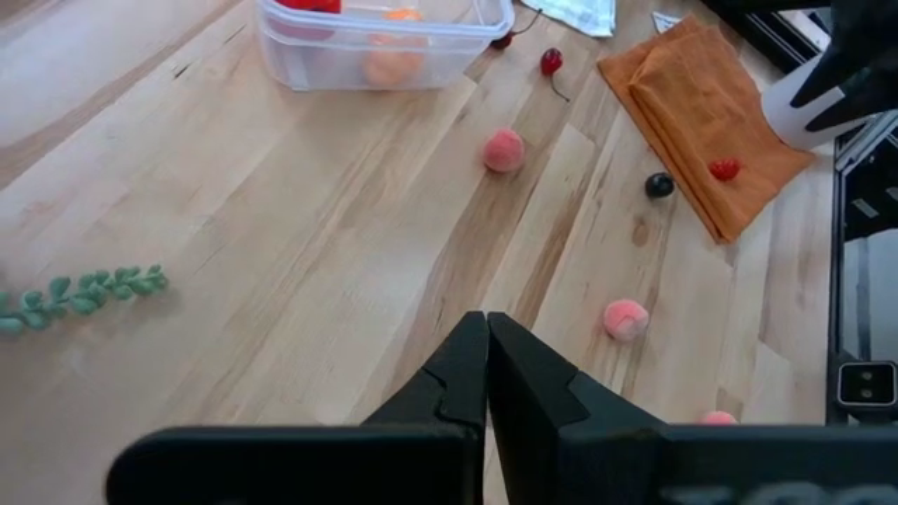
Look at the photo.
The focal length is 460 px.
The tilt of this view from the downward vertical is 30°.
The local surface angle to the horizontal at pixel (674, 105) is 7°.
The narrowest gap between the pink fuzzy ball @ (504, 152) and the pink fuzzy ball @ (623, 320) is 130mm.
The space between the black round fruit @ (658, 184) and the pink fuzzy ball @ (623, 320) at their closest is 128mm.
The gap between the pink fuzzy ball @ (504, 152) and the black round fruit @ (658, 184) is 141mm.
